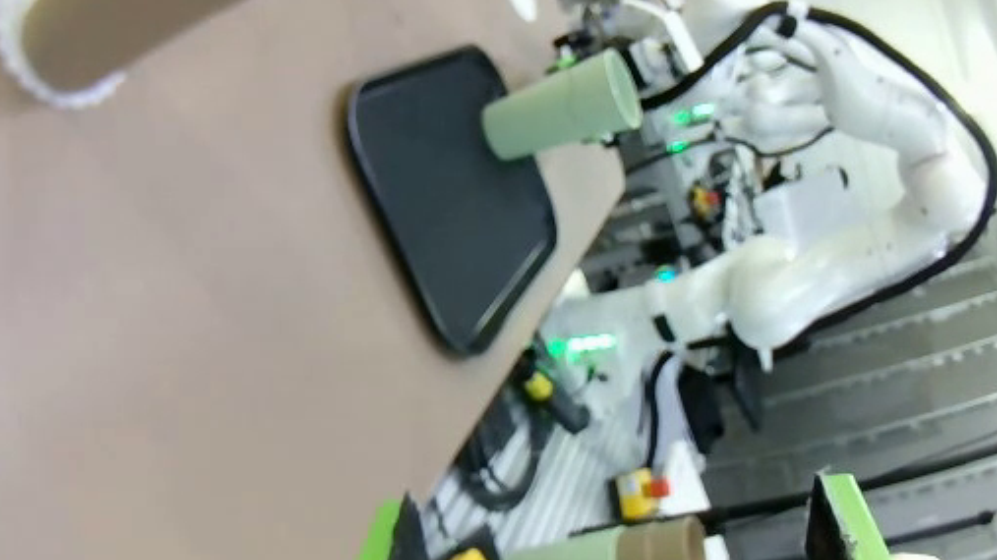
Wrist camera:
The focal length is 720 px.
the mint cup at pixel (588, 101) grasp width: 8 cm
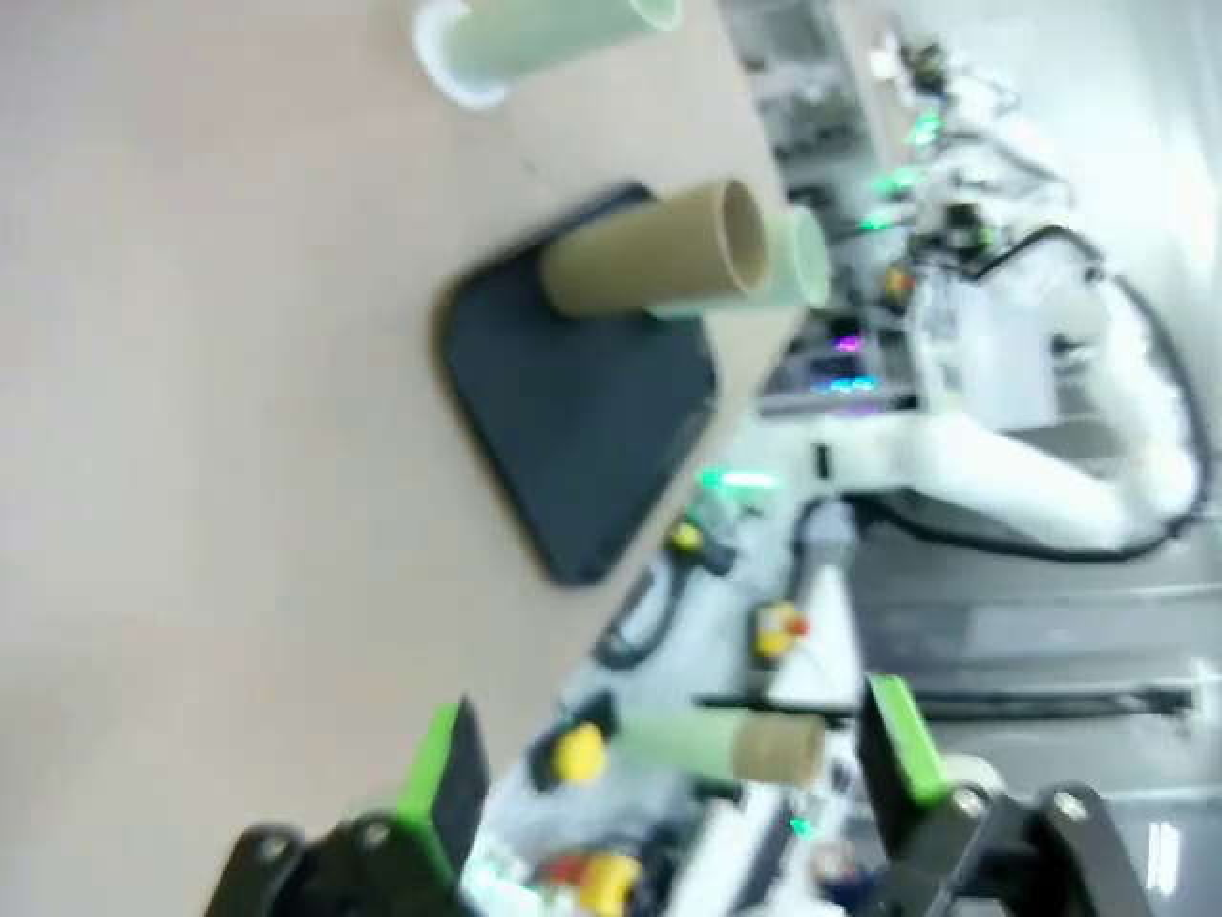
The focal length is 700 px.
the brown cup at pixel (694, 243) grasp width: 7 cm
